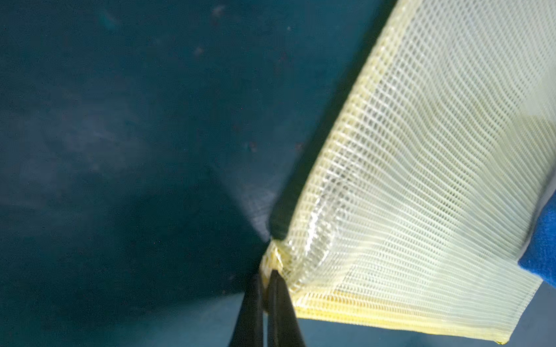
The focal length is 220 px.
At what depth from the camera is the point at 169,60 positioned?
2.35 inches

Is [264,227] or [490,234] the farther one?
[490,234]

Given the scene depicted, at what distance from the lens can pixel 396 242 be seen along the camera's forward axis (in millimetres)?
116

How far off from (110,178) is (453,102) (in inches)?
5.45

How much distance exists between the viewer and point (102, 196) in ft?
0.21

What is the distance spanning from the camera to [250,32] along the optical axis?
6.5 centimetres

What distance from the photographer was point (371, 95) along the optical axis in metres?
0.08

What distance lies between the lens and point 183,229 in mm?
78

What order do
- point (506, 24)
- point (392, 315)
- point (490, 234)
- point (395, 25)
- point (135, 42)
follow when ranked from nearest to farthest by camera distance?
1. point (135, 42)
2. point (395, 25)
3. point (506, 24)
4. point (392, 315)
5. point (490, 234)

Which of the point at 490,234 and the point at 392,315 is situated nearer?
the point at 392,315

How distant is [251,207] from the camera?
8.5 centimetres

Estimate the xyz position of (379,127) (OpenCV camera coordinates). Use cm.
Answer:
(4.0, -1.7, 8.9)

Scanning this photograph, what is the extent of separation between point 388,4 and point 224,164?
7.7cm

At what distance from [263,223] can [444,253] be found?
121 millimetres

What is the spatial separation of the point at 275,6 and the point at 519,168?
18.3 cm

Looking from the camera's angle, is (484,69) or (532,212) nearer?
(484,69)

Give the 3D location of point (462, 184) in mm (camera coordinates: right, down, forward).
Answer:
(101, 6, 125)

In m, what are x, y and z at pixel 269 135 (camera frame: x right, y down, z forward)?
(-0.003, -0.013, 0.077)

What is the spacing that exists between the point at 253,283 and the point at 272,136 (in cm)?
5.6

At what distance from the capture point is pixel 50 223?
0.06 metres

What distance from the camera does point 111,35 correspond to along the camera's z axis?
2.11 inches

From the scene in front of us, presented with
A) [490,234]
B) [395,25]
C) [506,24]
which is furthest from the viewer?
[490,234]
